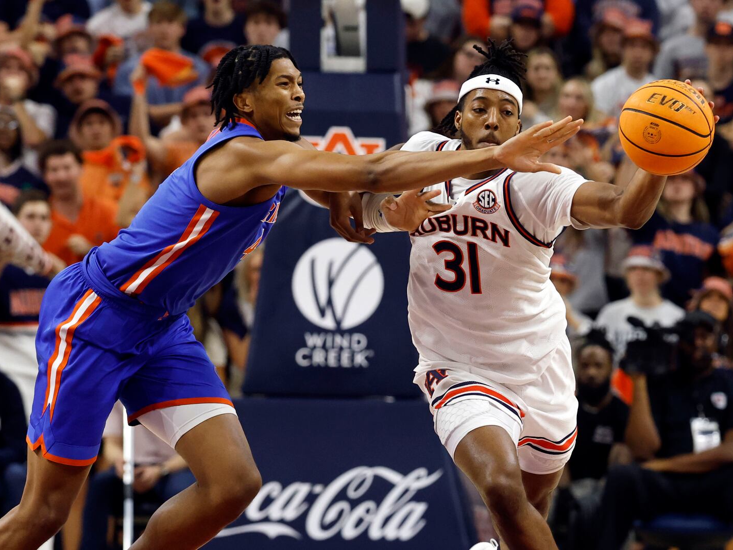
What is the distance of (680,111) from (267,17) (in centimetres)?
1162

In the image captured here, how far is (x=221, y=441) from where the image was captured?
8510 mm

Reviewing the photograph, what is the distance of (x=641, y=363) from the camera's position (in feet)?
46.1

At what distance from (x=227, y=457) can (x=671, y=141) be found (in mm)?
2050

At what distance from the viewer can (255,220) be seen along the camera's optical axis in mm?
8307

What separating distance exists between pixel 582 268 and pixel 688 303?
0.99 meters

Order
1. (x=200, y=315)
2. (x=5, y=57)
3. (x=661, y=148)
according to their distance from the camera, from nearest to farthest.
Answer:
(x=661, y=148) → (x=200, y=315) → (x=5, y=57)

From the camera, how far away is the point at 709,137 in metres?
8.10

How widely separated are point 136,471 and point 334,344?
1970 mm

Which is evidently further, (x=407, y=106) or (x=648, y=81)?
(x=648, y=81)

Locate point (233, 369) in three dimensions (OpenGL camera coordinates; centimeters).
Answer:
(-91, -65, -1530)

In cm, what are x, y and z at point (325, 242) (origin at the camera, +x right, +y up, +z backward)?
(-22, 18, -1220)

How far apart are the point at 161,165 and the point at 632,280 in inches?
151

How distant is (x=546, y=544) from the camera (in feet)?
27.2

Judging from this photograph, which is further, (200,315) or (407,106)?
(200,315)

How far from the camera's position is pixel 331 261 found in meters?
12.1

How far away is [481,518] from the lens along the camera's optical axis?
11.6 metres

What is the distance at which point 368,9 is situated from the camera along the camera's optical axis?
12.5m

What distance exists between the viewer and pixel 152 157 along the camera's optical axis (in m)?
17.1

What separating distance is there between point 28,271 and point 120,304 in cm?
652

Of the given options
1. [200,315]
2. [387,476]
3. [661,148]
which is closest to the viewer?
[661,148]

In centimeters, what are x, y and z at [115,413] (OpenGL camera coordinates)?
(-154, -85, -1373)

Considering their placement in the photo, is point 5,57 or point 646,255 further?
point 5,57
